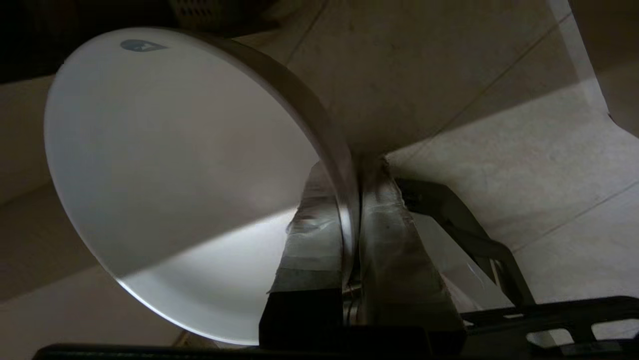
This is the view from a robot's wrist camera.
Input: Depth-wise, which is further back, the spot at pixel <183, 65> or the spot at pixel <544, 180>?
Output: spot at pixel <544, 180>
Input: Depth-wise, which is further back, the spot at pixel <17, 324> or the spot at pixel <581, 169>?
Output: spot at pixel <17, 324>
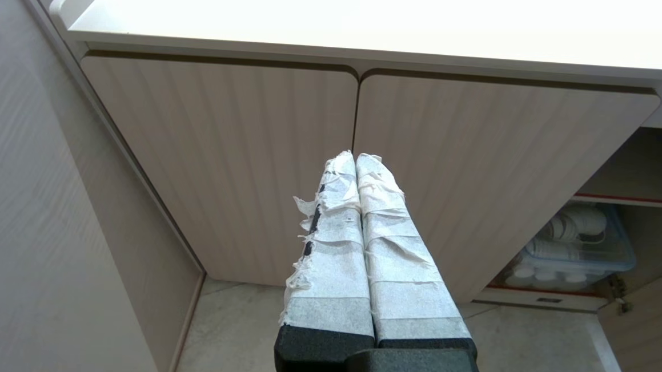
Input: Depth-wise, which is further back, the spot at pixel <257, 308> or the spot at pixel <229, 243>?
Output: spot at pixel <257, 308>
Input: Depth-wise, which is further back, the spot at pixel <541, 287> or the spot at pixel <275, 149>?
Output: spot at pixel <541, 287>
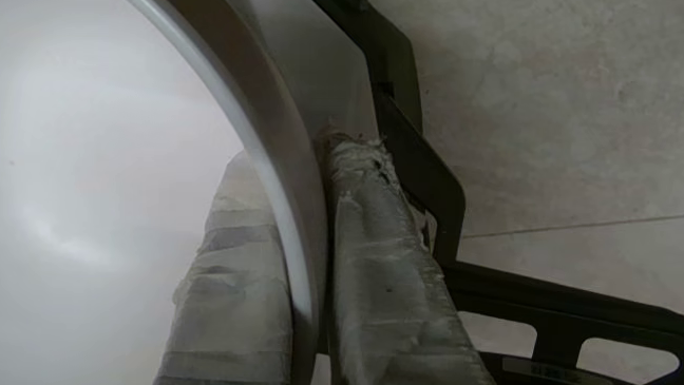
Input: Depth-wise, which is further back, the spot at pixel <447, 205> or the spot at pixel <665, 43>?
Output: spot at pixel <665, 43>
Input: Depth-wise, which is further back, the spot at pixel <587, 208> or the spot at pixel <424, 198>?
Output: spot at pixel <587, 208>
